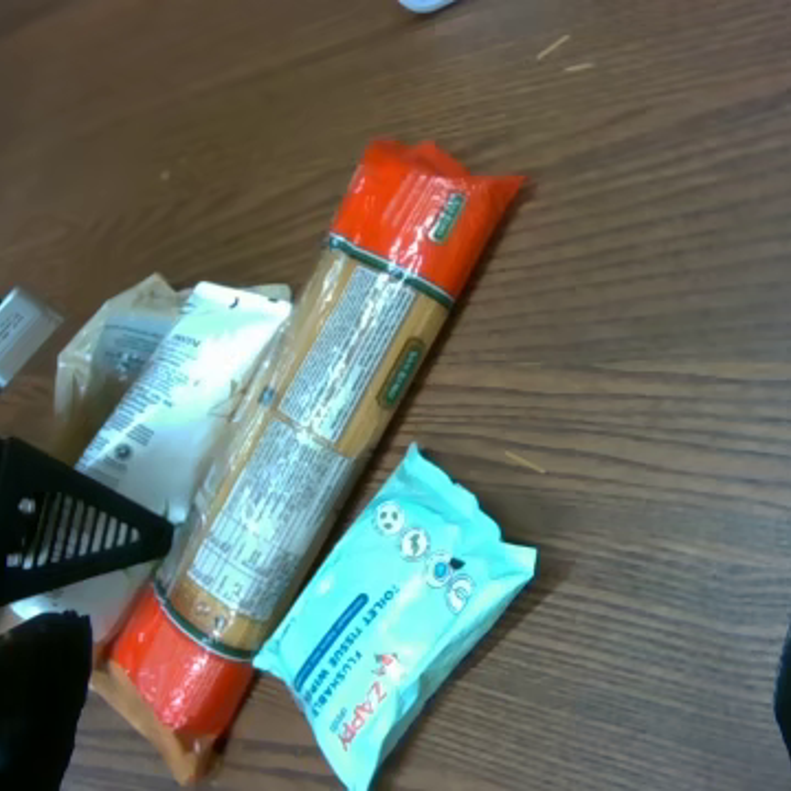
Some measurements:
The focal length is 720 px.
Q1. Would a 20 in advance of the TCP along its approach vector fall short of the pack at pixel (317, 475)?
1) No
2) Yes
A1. 1) No

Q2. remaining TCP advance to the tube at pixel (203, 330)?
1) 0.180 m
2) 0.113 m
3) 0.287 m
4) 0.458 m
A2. 3) 0.287 m

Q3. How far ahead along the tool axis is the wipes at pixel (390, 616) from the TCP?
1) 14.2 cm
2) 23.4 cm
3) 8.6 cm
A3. 1) 14.2 cm

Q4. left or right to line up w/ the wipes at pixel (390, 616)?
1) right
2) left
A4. 2) left

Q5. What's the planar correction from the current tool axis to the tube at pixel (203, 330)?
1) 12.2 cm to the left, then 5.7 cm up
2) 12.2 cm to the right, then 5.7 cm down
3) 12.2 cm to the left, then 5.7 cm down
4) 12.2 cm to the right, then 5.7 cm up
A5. 3) 12.2 cm to the left, then 5.7 cm down

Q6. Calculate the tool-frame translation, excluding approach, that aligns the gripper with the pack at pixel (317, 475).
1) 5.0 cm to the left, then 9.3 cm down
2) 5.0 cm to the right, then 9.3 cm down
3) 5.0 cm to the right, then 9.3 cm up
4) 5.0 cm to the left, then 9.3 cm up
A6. 1) 5.0 cm to the left, then 9.3 cm down

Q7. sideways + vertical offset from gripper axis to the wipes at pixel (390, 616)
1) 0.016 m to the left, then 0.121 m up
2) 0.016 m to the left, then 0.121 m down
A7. 2) 0.016 m to the left, then 0.121 m down

